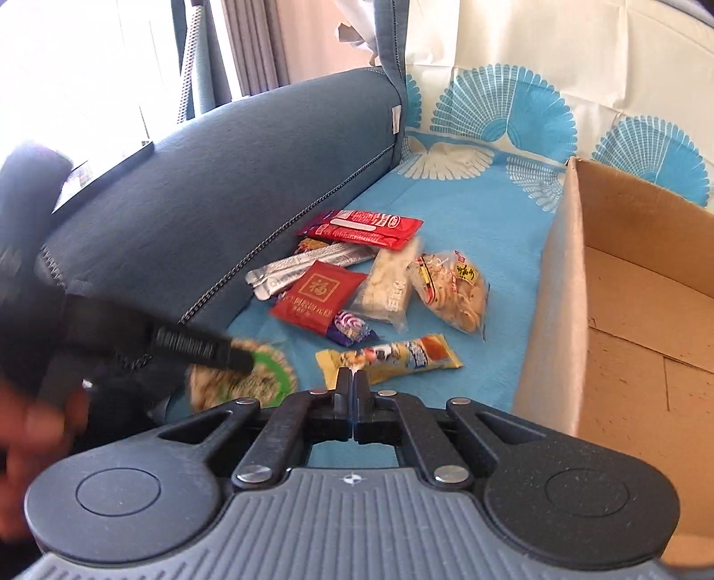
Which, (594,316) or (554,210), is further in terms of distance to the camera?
(554,210)

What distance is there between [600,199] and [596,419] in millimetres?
229

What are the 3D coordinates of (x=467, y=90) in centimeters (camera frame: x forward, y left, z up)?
(47.4, -19.9, 36.3)

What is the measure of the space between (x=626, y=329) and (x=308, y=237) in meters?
0.365

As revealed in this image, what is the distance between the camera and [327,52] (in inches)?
29.51

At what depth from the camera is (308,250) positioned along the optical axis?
14.73 inches

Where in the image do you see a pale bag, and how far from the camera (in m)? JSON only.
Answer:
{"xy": [388, 286], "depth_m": 0.303}

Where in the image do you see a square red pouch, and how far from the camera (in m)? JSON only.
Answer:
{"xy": [317, 296], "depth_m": 0.291}

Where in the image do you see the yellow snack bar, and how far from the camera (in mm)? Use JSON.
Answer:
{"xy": [388, 359], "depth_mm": 242}

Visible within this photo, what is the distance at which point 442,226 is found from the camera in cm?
40.9

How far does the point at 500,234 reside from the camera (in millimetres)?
389

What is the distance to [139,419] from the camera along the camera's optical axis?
0.713ft

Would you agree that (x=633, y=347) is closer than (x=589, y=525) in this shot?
No

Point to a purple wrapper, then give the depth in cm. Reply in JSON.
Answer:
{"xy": [350, 333], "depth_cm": 27.2}

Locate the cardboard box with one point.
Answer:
(553, 312)

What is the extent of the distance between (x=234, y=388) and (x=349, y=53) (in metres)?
0.890

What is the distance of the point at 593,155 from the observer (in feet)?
1.375

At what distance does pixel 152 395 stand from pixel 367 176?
430mm

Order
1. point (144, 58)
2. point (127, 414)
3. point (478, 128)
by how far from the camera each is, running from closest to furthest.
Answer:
point (127, 414) < point (478, 128) < point (144, 58)

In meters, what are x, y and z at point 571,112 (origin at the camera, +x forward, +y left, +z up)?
(0.410, -0.371, 0.316)

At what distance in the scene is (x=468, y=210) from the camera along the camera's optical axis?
0.431 meters

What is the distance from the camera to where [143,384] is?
0.229 meters

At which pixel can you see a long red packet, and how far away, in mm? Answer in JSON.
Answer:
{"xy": [362, 229], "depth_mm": 369}
